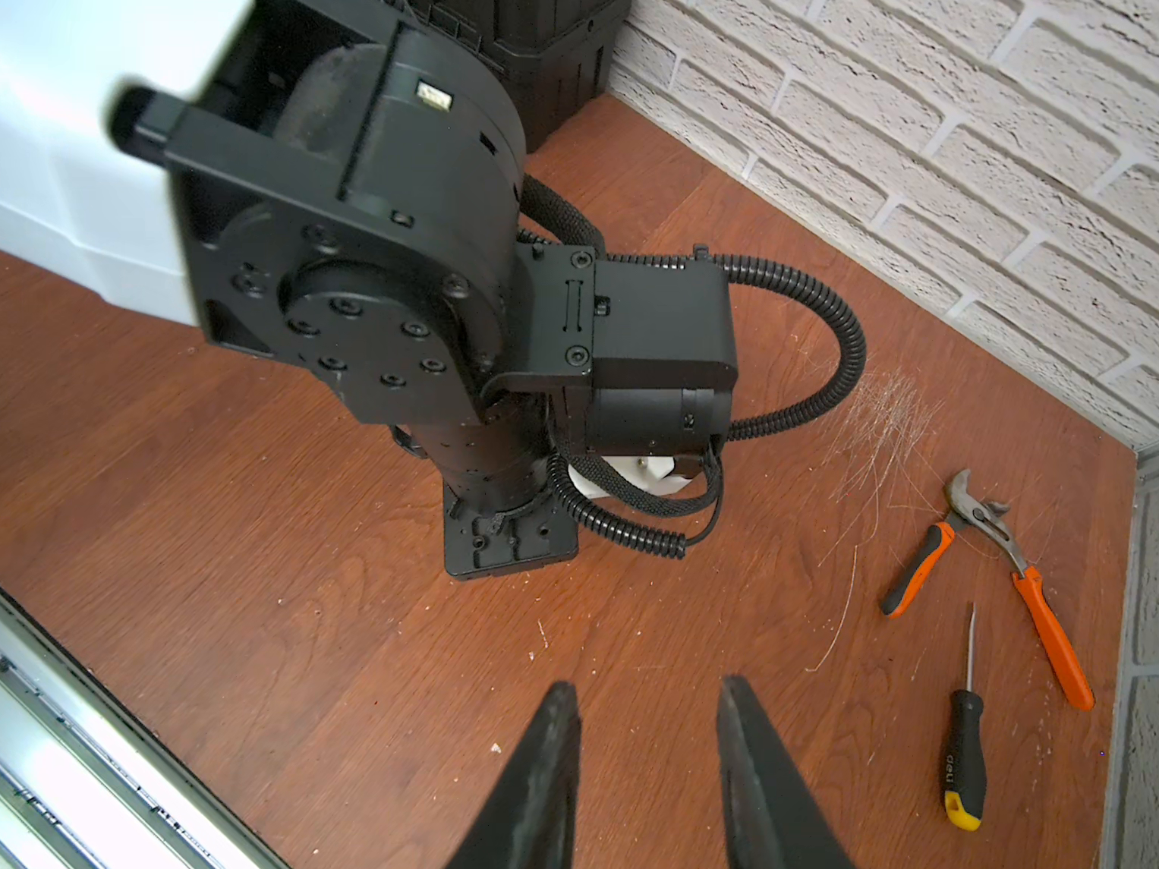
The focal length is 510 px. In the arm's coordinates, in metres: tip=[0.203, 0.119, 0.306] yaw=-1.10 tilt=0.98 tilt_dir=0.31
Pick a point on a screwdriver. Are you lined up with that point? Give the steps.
Screwdriver: at (965, 777)
Spot straight below the gripper: (556, 716)
Gap right in the picture ≈ 0.299 m
Gap up in the picture ≈ -0.033 m
Picture right, in the arm's axes = (cos(yaw), sin(yaw)) = (cos(-1.10), sin(-1.10)) = (0.454, -0.891)
Picture up, in the arm's axes = (-sin(yaw), cos(yaw)) = (0.891, 0.454)
Move = gap right · picture right + gap up · picture up = 0.299 · (0.454, -0.891) + (-0.033) · (0.891, 0.454) = (0.106, -0.281) m
Target = tip + move = (0.203, 0.119) + (0.106, -0.281) = (0.309, -0.162) m
Length of the move = √(0.106² + (-0.281)²) = 0.300 m
Lined up (within 0.02 m)? 0.300 ≥ 0.02, so no
